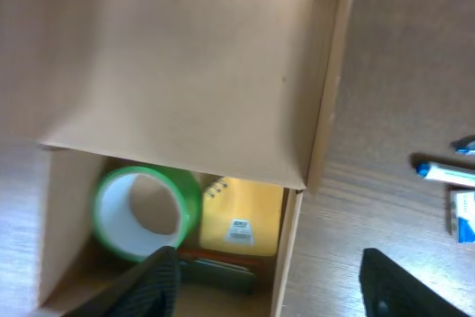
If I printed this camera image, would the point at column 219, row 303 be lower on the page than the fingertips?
Yes.
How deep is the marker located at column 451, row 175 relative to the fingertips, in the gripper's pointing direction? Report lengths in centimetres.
Roughly 17.5 cm.
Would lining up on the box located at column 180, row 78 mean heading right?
no
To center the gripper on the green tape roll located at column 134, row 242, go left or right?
Left for the green tape roll located at column 134, row 242.
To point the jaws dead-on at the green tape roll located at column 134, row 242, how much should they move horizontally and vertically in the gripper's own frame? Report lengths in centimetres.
The gripper should go 13.4 cm to the left and 12.8 cm down.
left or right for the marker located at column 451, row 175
Going by the photo, right.
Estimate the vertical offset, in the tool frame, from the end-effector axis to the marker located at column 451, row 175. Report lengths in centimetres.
The gripper's vertical error to the marker located at column 451, row 175, expressed in its own frame, is 6.5 cm down.
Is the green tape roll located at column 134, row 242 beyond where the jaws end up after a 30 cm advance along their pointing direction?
no
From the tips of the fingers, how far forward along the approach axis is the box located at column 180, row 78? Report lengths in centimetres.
Around 13.3 cm to go.
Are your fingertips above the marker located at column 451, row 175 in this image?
No.
